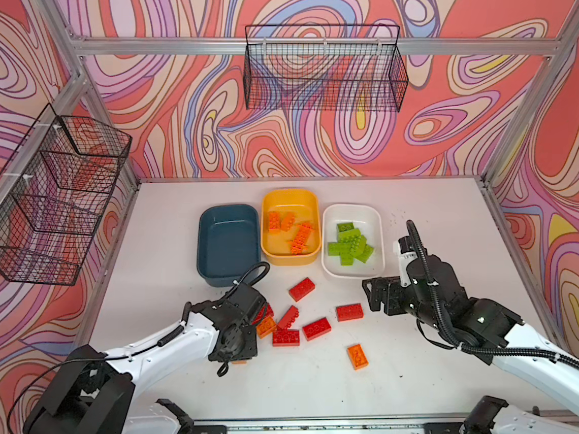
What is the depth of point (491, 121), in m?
1.132
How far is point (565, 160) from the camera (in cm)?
92.6
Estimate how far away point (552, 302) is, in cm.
99.0
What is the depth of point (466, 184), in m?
1.263
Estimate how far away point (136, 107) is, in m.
1.077
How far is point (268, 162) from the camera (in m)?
1.240
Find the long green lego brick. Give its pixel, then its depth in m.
(334, 249), 1.043 m
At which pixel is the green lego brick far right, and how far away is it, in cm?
(364, 256), 102.4 cm
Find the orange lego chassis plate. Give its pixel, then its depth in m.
(300, 238), 1.061 m
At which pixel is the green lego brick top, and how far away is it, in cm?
(350, 238), 105.8 cm
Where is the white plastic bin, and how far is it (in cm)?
(353, 236), 105.8 cm
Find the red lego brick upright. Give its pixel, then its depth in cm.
(292, 312), 91.4 cm
